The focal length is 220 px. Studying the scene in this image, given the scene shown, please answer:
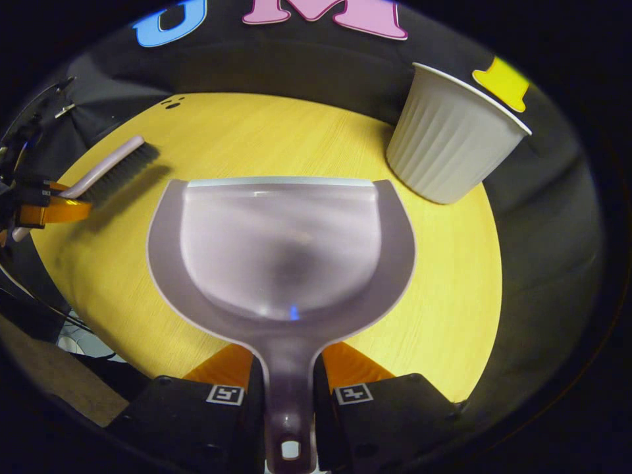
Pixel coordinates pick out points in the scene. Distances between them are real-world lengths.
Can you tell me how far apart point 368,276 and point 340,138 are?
0.316m

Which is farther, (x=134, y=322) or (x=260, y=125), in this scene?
(x=260, y=125)

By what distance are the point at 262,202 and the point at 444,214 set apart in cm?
29.8

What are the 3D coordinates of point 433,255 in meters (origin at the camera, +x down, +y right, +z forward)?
(0.028, 0.166, 0.261)

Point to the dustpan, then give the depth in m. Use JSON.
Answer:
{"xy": [280, 250], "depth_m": 0.171}

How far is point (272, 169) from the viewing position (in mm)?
291

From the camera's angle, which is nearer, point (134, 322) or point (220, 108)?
point (134, 322)

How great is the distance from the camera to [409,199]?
12.08 inches

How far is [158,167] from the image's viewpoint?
26.6cm

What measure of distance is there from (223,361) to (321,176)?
28.3 cm

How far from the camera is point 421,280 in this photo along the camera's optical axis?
23.9 centimetres

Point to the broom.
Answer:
(111, 170)

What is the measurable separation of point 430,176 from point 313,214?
22.6 centimetres

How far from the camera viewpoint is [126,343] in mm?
134

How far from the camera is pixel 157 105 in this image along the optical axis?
0.421 m

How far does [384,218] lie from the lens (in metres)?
0.184

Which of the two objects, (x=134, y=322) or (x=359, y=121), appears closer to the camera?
(x=134, y=322)

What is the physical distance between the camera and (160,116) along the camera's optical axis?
1.196 feet

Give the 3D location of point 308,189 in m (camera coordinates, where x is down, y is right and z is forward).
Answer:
(-0.046, -0.006, 0.176)
